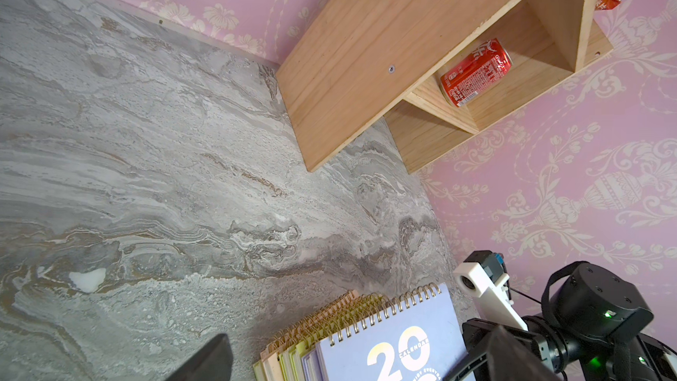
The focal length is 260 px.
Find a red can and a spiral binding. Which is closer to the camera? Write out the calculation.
Red can: pixel (487, 63), depth: about 44.7 cm
Spiral binding: pixel (425, 290), depth: about 28.5 cm
Compare the depths: 28.5 < 44.7
Answer: spiral binding
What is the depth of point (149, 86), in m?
0.318
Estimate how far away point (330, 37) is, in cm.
41.2
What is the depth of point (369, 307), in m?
0.322
